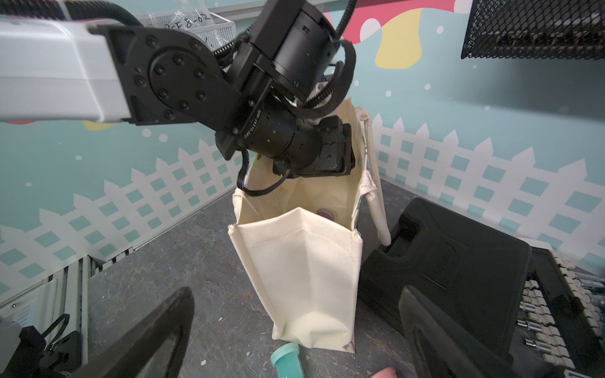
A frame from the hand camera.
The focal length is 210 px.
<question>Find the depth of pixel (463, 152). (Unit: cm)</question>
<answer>46.7</answer>
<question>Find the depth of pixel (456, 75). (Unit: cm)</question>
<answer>41.9</answer>
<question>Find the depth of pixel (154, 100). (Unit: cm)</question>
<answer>14.3</answer>
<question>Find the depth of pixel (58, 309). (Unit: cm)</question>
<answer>43.9</answer>
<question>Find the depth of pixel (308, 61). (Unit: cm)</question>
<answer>17.3</answer>
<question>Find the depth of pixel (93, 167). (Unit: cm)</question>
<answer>49.1</answer>
